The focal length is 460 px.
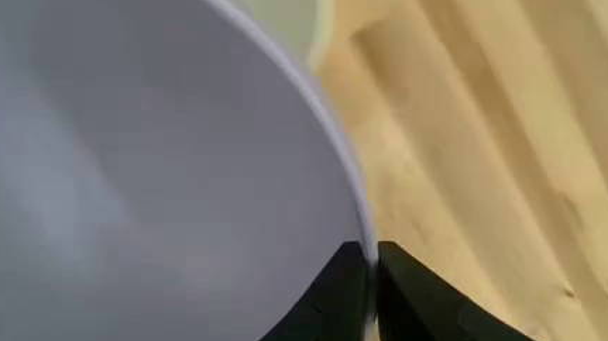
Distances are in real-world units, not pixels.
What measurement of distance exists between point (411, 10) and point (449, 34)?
2.5cm

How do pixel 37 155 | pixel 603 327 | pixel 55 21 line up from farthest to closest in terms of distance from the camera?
pixel 603 327, pixel 37 155, pixel 55 21

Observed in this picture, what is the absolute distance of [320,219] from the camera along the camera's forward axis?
0.120 meters

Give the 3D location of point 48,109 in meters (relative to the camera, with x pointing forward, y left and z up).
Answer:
(0.136, 0.073, 0.017)

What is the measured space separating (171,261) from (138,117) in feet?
0.157

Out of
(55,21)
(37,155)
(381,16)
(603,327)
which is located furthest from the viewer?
(603,327)

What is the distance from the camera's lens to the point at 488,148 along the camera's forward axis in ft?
0.877

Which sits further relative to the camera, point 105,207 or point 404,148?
point 404,148

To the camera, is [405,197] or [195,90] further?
[405,197]

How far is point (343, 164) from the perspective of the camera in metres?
0.101

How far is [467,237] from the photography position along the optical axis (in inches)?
11.29

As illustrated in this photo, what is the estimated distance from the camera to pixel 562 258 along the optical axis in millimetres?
278

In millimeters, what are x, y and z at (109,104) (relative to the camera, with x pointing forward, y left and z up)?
(132, 54, 18)

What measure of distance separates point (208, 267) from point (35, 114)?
6.7 centimetres

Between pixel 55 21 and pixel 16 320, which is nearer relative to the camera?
pixel 55 21

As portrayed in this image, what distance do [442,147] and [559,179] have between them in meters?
0.072

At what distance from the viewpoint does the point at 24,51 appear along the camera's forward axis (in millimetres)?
124

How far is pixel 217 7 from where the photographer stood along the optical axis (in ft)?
0.294

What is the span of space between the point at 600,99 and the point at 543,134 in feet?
0.112

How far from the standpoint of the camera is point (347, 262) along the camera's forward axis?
0.300ft

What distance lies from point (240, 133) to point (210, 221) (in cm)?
3.4

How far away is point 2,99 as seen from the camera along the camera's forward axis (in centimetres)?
13.2

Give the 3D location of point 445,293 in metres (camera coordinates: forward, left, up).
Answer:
(0.076, -0.024, -0.021)
